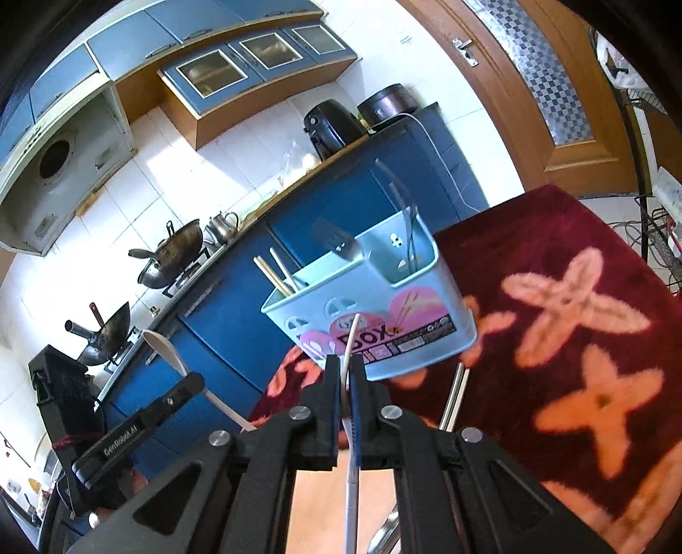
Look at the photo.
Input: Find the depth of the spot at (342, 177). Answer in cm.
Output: About 88.1 cm
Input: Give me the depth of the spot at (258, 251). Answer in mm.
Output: About 749 mm
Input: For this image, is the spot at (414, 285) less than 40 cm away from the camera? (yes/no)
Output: Yes
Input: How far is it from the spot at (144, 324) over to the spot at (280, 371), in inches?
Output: About 37.5 in
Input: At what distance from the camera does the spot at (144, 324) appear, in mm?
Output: About 953 mm
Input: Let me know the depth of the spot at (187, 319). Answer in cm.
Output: About 64.8 cm
